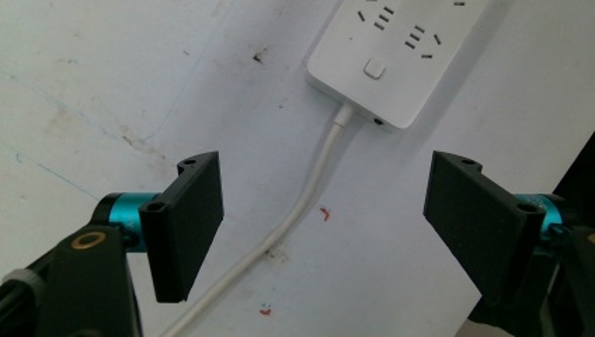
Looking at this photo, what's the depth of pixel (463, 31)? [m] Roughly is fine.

0.21 metres

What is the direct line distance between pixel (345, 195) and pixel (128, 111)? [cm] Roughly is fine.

19 centimetres

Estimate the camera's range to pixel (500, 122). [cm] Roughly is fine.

24 centimetres

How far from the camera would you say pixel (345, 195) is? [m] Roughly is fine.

0.25 metres

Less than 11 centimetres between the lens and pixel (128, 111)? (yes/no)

no

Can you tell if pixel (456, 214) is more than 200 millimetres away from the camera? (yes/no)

no

